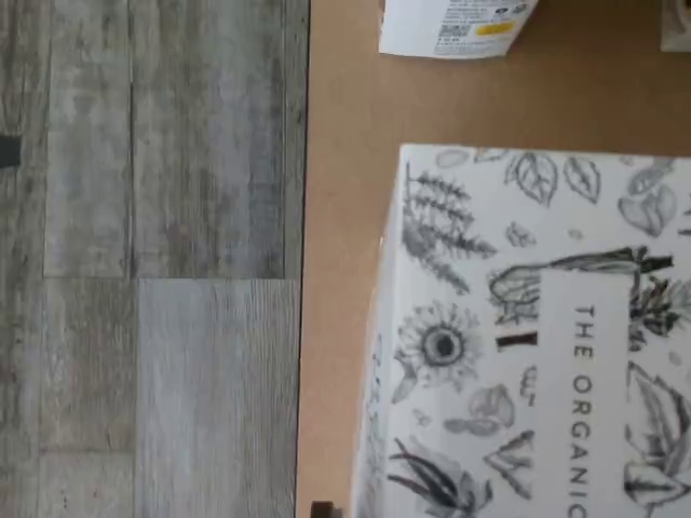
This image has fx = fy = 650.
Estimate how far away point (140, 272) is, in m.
0.37
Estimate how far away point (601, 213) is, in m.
0.11
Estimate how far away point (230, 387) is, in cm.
36.6
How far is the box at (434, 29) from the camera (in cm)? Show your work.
Physical size: about 5.7 cm
Opposite edges: (381, 29), (520, 29)
Size in the image = 520 - 381 = 139 px
Depth = focal length * physical size / size in the image = 650 * 5.7 / 139 = 26.7 cm
